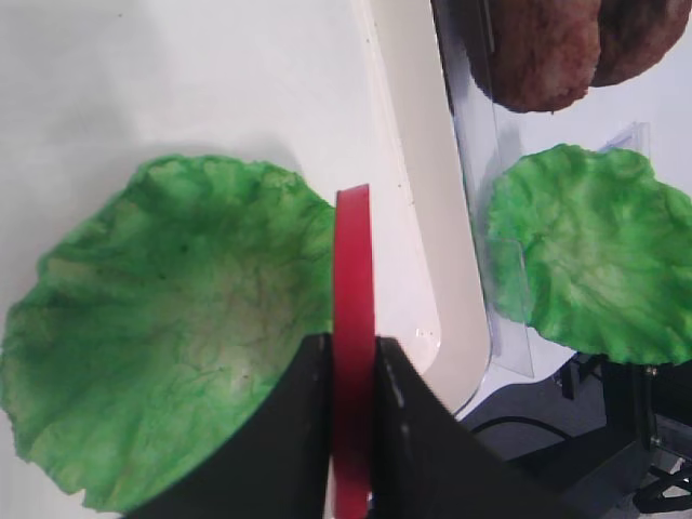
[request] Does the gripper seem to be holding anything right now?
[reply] No, it doesn't appear to be holding anything.
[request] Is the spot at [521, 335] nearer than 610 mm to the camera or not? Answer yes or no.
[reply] Yes.
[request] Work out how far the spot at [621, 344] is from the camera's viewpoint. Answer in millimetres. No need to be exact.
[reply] 270 mm.
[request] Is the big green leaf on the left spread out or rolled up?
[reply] It is spread out.
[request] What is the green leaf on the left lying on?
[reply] A white, tray-like surface
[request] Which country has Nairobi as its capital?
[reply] Kenya
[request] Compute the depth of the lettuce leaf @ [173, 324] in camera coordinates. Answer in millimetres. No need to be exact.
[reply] 164 mm.
